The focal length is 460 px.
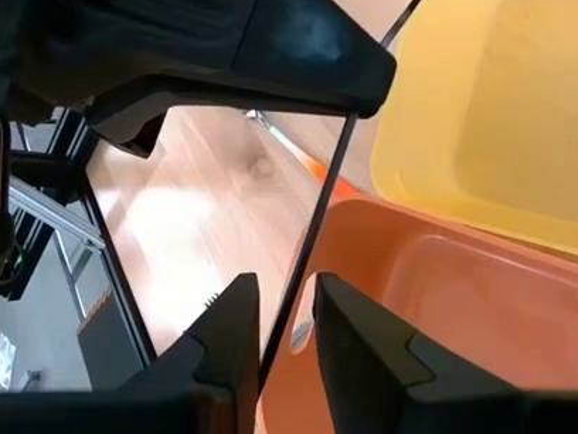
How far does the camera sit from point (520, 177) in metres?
0.235

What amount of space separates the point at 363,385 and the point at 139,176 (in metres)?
0.439

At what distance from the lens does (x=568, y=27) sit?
0.729ft

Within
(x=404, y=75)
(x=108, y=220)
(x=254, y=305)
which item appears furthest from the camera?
(x=108, y=220)

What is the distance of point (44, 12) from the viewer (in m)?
0.084

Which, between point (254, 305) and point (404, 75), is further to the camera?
point (404, 75)

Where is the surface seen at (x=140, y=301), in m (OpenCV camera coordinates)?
(-0.156, 0.089, 0.468)

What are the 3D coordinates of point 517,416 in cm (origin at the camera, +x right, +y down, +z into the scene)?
(1.9, 1.6, 3.9)

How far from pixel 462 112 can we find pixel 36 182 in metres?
0.463

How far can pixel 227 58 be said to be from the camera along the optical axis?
0.313ft

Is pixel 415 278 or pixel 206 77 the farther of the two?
pixel 415 278

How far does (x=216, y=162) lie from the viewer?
38.7 centimetres

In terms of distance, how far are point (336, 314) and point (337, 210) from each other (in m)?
0.150

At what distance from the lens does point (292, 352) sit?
0.846ft

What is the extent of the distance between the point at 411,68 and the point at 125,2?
0.161m

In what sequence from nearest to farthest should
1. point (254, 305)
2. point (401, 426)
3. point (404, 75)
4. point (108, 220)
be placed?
point (401, 426), point (254, 305), point (404, 75), point (108, 220)

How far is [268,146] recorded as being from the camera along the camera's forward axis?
0.346m

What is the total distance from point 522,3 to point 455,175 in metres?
0.088

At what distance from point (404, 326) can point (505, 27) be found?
0.217 metres

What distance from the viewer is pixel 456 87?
254 millimetres

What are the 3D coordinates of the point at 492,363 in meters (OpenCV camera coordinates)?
(0.103, 0.075, 0.243)

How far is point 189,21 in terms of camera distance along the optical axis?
9.3 centimetres

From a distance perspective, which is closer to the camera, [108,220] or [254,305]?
[254,305]
